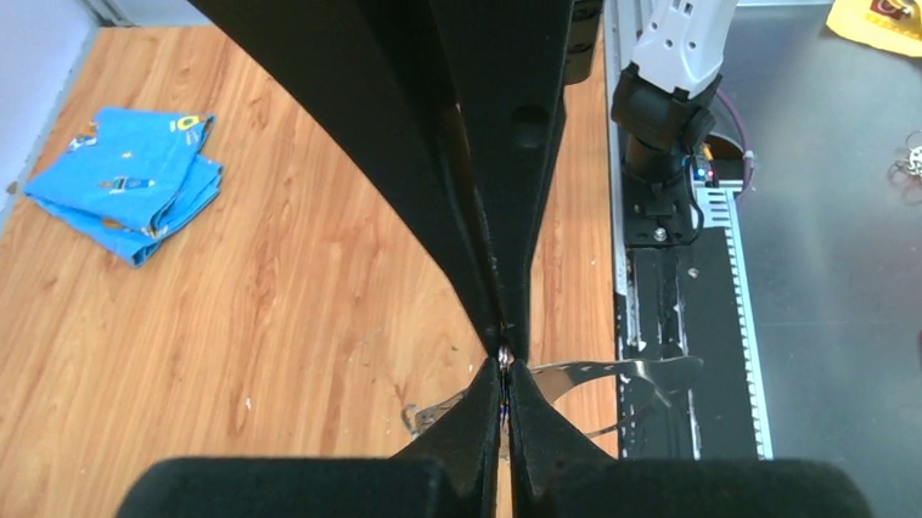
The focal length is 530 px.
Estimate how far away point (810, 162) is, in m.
0.571
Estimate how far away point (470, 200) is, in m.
0.111
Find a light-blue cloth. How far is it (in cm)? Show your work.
Location: (130, 184)
Endpoints: (80, 231), (197, 114)
Apparent size = √((197 - 80)² + (231 - 114)²) = 165 px
Actual size ≈ 19.0 cm
Distance from the camera = focal length · actual size / apparent size = 530 · 19.0 / 165 = 61.0 cm
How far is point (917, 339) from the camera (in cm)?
48.6
